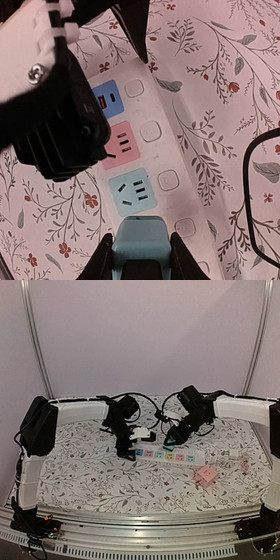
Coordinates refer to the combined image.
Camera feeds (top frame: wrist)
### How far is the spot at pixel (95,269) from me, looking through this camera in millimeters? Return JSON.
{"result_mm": 62}

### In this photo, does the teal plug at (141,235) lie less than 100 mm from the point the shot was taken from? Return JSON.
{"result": true}

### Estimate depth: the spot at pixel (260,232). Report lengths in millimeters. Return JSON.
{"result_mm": 156}

